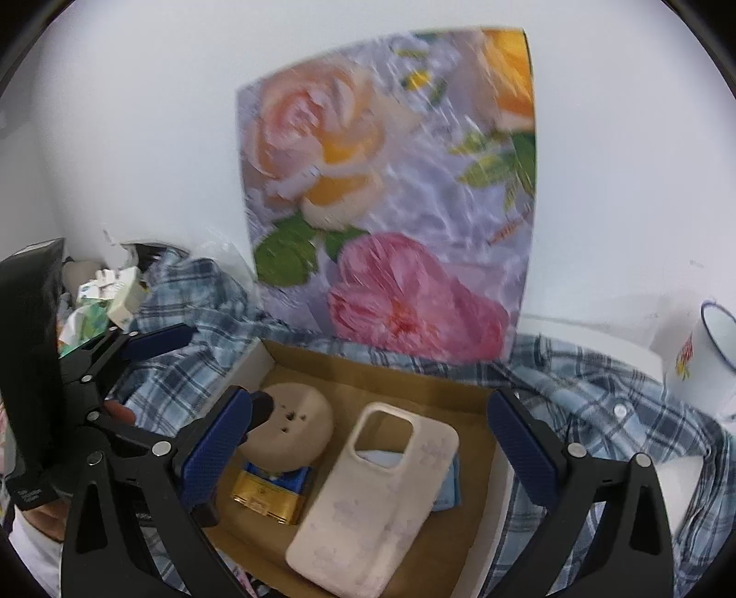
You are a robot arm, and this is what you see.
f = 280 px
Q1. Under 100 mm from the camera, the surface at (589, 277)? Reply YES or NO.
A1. NO

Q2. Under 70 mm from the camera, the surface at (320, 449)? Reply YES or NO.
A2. NO

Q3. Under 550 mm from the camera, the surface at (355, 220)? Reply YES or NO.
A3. YES

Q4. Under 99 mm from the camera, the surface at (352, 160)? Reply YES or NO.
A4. NO

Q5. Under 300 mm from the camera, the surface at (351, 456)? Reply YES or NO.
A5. YES

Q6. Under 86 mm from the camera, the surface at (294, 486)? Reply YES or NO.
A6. NO

